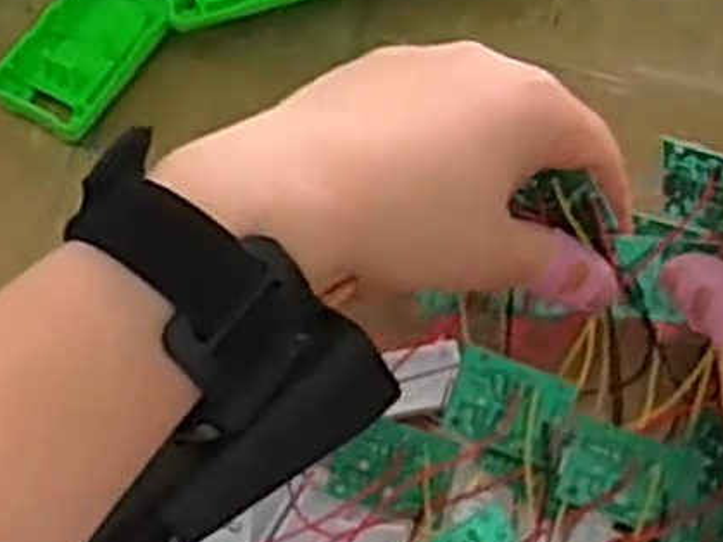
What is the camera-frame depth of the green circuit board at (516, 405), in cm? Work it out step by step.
Edge pixels: (455, 376), (567, 419)
True span parallel to the image plane ≈ 3.5 cm
Span in the image = sqrt((567 - 455)^2 + (419 - 376)^2) = 120 px
Focal length ≈ 1280 px
Depth = focal length * true span / span in the image = 1280 * 3.5 / 120 = 37.3 cm
